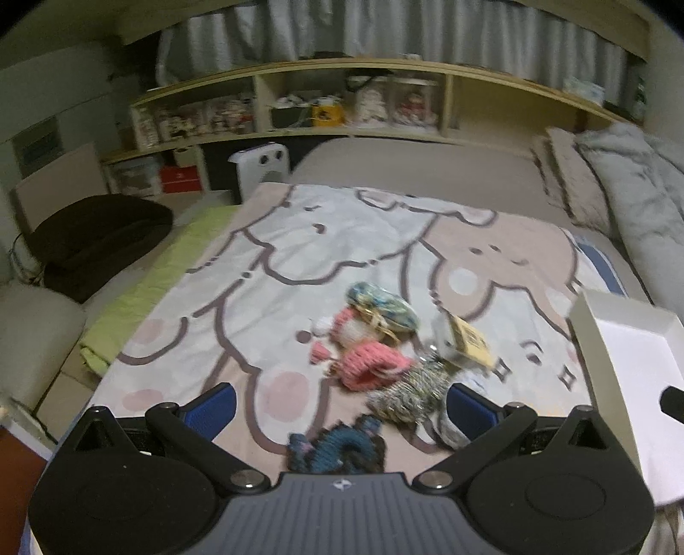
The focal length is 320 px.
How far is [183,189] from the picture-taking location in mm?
1311

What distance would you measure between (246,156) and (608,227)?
3.738 feet

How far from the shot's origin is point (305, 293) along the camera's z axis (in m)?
0.421

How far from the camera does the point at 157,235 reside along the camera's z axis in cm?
96.4

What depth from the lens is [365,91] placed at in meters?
0.969

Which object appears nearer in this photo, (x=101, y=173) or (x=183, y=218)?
(x=183, y=218)

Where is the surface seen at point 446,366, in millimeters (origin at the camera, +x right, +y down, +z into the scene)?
(108, 55, 314)

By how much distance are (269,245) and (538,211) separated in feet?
2.175

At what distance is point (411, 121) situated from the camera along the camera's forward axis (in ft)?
3.302

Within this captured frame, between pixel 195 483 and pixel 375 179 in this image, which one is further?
pixel 375 179

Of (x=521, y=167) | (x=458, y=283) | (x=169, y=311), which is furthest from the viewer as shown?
(x=521, y=167)

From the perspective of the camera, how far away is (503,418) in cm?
9.2

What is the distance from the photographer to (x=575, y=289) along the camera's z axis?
0.435 m

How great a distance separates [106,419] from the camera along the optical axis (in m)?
0.073

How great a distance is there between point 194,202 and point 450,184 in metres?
1.034

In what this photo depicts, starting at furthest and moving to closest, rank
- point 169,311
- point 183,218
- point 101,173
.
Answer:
point 101,173
point 183,218
point 169,311

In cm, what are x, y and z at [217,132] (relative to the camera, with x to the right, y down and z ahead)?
(-53.4, -78.0, 114.7)

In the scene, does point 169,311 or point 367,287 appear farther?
point 169,311

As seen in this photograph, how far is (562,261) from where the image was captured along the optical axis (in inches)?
18.99

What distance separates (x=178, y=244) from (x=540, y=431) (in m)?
0.867

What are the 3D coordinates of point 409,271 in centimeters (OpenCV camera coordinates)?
(10.1, -6.0, 46.1)

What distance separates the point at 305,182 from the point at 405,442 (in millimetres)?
643

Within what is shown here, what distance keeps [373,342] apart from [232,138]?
1175 mm
